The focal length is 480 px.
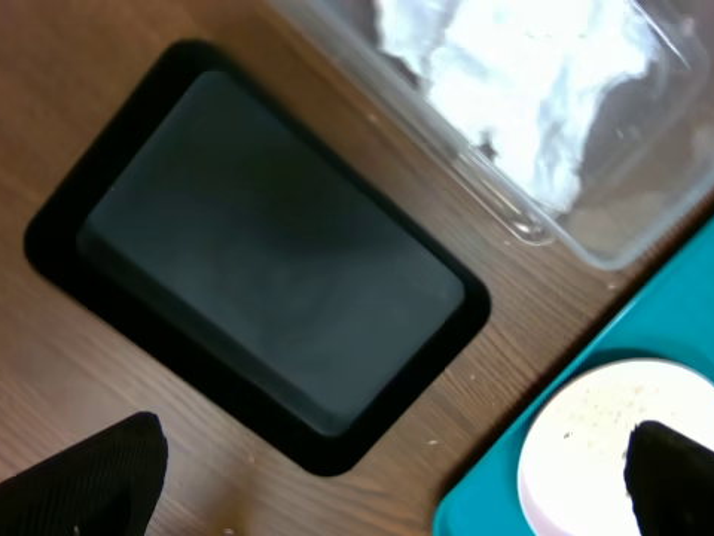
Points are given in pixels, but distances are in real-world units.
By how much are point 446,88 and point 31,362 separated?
0.365 m

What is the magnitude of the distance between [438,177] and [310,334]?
0.152 m

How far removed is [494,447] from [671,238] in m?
0.217

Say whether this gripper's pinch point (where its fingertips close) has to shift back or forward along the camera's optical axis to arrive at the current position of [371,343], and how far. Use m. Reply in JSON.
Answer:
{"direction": "forward", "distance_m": 0.279}

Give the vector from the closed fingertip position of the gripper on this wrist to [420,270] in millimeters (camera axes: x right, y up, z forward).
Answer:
(41, 32, 268)

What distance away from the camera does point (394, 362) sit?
0.377m

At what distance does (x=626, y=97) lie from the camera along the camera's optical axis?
333 millimetres

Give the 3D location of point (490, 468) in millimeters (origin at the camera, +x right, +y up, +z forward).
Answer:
(110, -166, 389)

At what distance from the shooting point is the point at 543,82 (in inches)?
12.87

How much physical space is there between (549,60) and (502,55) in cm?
3.4

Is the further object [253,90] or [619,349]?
[619,349]

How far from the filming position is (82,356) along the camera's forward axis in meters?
0.378

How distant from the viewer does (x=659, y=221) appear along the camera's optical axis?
0.258 metres

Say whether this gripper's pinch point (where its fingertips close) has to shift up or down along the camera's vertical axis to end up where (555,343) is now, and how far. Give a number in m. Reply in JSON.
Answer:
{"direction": "down", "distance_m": 0.026}

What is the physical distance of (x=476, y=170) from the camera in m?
0.349

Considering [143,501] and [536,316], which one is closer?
[143,501]

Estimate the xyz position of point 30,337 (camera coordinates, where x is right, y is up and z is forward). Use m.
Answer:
(-0.239, -0.051, 0.376)

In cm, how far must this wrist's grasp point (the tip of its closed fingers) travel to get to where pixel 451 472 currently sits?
33.6

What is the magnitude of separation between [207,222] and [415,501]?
279mm

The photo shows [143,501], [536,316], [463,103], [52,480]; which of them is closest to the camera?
[52,480]

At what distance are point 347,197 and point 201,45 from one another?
0.460ft

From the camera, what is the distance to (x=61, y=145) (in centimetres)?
35.0

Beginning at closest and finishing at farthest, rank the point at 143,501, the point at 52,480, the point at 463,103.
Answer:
the point at 52,480, the point at 143,501, the point at 463,103

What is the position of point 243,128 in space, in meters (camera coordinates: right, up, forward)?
(-0.079, 0.097, 0.346)

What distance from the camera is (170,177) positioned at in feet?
1.160

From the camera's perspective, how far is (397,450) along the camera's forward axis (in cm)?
39.1
